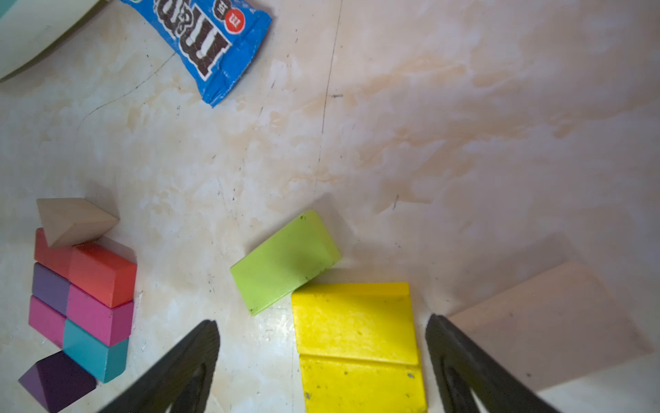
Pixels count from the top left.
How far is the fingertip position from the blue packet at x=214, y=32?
16.7 cm.
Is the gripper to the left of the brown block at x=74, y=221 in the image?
Nope.
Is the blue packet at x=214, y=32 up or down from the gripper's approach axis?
Up.
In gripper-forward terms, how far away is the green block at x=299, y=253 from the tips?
3.7 cm.
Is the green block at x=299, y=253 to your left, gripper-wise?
Yep.
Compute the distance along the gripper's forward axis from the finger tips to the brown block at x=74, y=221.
8.4 cm.
